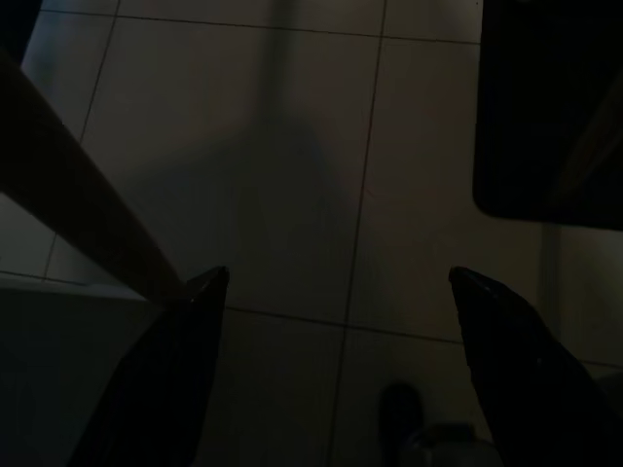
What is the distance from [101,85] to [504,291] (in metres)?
0.924

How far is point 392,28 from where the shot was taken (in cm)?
78.5

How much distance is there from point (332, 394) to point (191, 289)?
1.964 ft

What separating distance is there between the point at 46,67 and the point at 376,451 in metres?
0.984

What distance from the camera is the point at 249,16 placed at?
82.3 centimetres

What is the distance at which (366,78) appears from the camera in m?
0.767

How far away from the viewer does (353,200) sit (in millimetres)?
707

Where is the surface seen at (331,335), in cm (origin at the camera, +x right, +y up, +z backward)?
(3.1, -16.8, -65.5)

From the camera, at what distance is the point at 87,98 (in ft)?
2.634

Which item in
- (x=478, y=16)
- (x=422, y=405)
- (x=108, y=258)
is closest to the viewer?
(x=108, y=258)

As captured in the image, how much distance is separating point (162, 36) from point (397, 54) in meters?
0.495

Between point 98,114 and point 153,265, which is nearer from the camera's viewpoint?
point 153,265

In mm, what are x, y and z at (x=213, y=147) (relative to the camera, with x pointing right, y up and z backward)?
(-198, 174, -783)

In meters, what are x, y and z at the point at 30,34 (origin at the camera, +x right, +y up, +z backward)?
(-0.602, 0.427, -0.827)

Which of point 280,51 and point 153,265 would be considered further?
point 280,51

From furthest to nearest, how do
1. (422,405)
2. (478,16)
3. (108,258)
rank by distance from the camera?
(478,16) → (422,405) → (108,258)

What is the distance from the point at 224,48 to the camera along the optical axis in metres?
0.814

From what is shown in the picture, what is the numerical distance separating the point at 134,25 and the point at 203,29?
0.150 meters

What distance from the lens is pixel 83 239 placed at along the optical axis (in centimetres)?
26.8

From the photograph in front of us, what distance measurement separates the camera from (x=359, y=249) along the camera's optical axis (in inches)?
26.91

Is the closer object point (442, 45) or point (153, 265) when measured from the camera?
point (153, 265)

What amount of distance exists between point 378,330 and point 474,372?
0.572 m

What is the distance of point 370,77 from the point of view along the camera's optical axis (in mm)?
767
